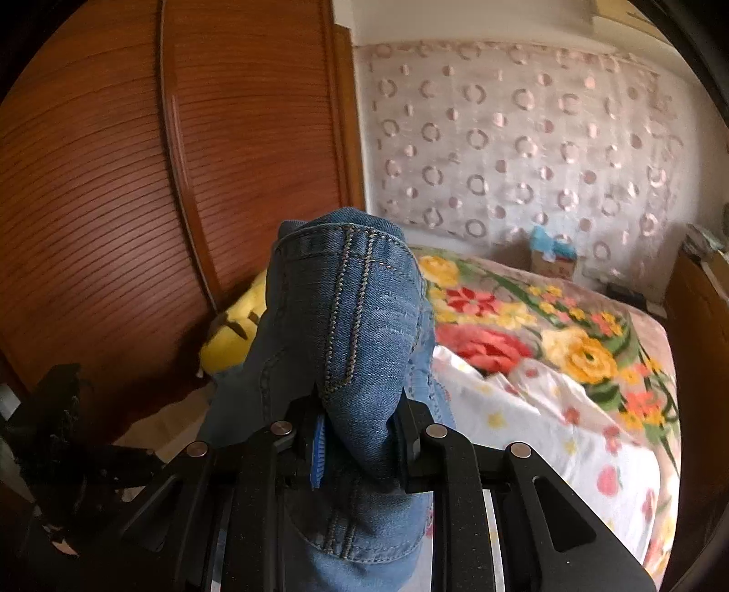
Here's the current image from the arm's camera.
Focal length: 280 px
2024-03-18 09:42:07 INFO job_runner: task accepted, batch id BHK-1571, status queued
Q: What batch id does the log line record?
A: BHK-1571
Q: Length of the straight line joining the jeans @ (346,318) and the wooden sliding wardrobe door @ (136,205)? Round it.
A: 30 inches
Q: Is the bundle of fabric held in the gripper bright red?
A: No, the fabric in the gripper is blue denim.
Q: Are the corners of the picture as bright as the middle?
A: No, the corners of the picture are darkened, most clearly at the top.
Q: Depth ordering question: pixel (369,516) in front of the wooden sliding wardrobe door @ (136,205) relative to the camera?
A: yep
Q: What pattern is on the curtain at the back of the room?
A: The curtain has a pattern of rings and dots.
